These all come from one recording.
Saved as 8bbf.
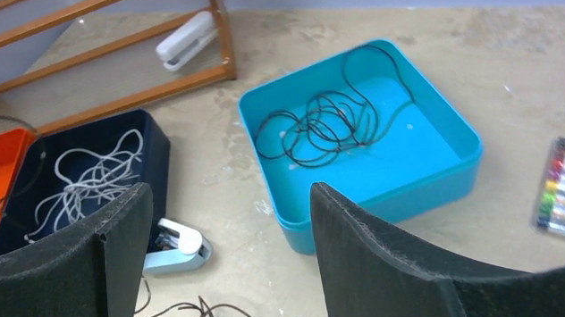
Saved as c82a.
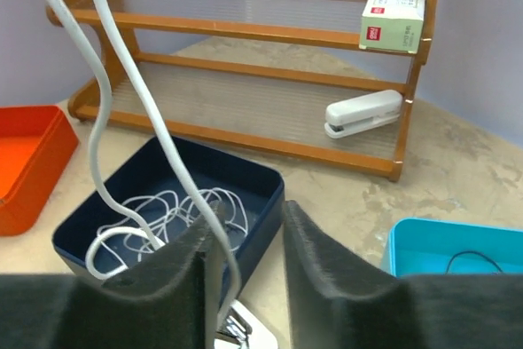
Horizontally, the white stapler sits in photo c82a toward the right.
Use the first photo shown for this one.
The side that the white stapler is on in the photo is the left.
